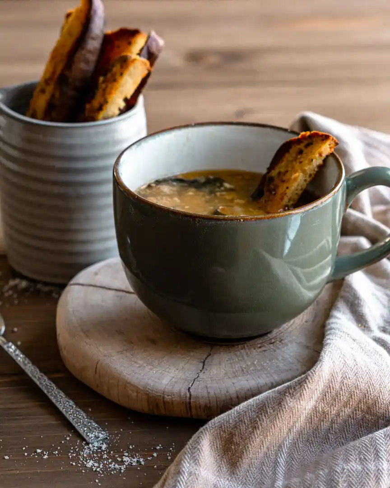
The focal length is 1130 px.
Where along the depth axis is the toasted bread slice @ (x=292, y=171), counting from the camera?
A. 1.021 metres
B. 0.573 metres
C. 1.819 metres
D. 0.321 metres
B
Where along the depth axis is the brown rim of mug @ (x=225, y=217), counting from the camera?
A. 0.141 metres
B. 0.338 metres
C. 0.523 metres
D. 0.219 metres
C
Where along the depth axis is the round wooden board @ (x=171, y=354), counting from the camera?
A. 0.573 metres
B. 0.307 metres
A
